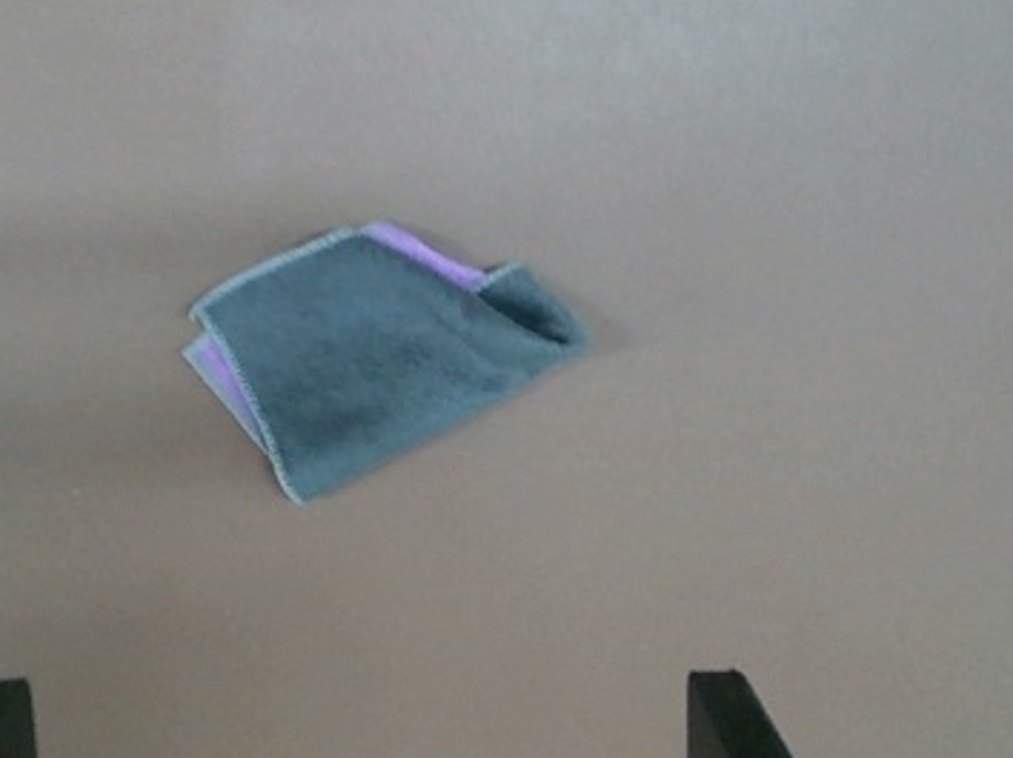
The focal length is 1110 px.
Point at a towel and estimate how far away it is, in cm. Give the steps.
Pixel: (353, 347)
Edge pixels: (231, 410), (509, 264)
Apparent span = √((509 - 231)² + (410 - 264)²) = 314 px
Physical span ≈ 16.6 cm
Depth = focal length × physical span / apparent span = 1110 × 16.6 / 314 = 58.7 cm
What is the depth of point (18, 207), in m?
0.568
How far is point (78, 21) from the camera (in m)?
0.555
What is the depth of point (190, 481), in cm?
59.3
